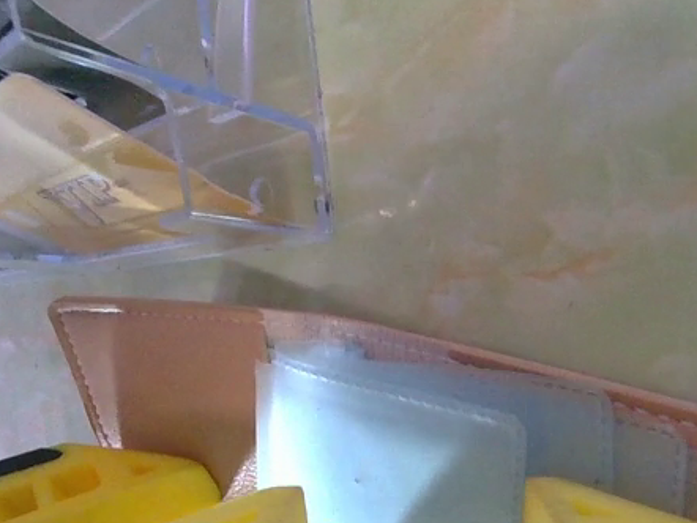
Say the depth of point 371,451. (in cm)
11.0 cm
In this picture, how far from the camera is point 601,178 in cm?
8.4 cm
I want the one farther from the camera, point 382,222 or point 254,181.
point 254,181
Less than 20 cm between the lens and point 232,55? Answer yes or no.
yes
